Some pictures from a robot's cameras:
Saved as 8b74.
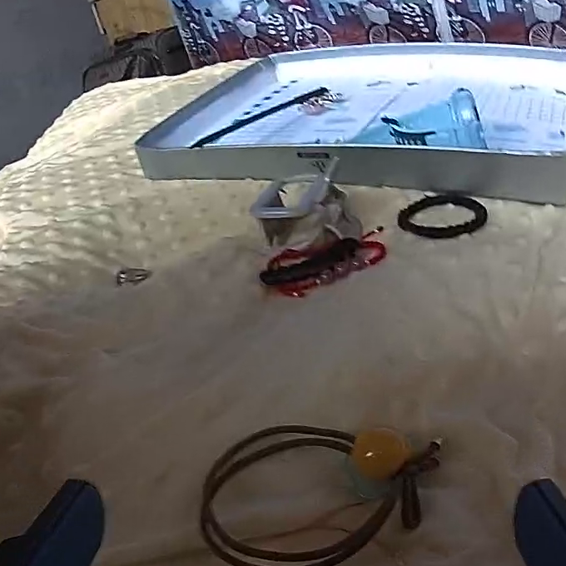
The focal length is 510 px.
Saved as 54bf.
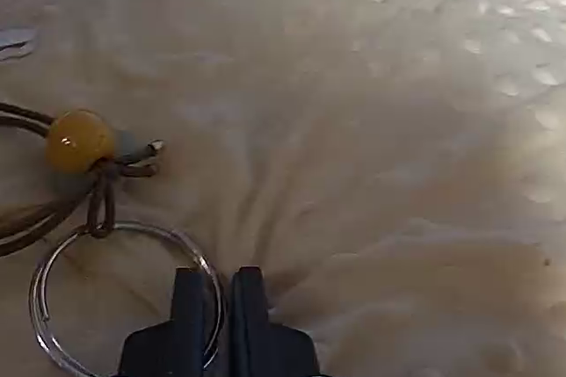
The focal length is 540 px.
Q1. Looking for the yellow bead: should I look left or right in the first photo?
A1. Right

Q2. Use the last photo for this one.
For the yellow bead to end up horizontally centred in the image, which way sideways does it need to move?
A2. Right

